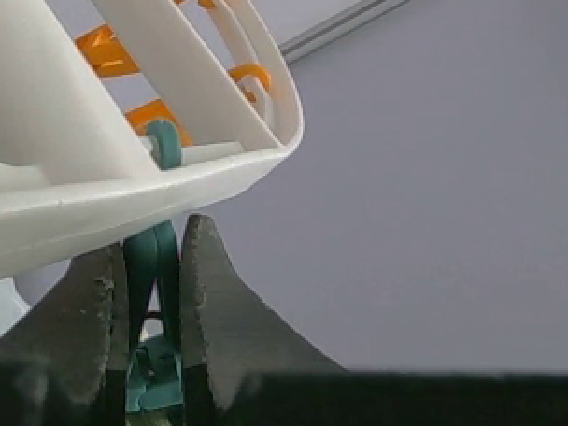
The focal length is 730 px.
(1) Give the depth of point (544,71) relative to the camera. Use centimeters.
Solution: 105.1 cm
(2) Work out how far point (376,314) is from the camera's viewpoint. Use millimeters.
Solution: 991 mm
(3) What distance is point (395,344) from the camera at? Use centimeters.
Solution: 97.2 cm
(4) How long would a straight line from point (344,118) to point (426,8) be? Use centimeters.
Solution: 21.6 cm
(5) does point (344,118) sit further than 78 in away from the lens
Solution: no
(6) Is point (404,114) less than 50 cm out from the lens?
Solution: no
